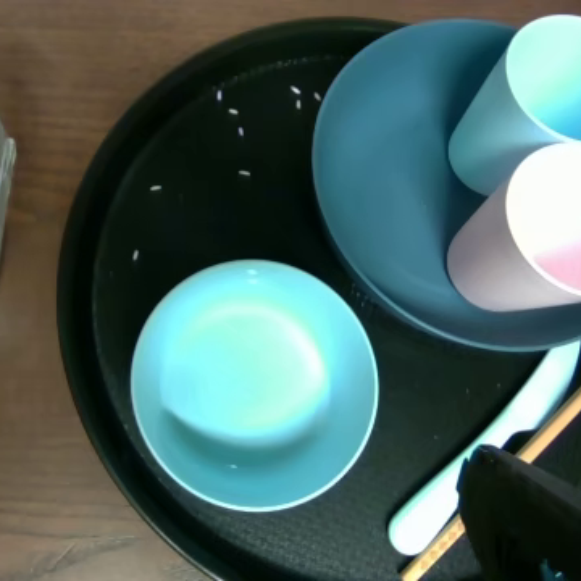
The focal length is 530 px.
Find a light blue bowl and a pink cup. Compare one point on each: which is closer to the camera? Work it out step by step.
Light blue bowl: at (252, 357), depth ~ 29.8 cm
Pink cup: at (560, 242), depth ~ 26.1 cm
Depths: 26.1 < 29.8
Answer: pink cup
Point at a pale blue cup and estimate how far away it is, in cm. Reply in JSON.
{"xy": [564, 94], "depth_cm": 29.2}
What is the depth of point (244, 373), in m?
0.295
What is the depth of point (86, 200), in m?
0.302
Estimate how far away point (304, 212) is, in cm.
32.7
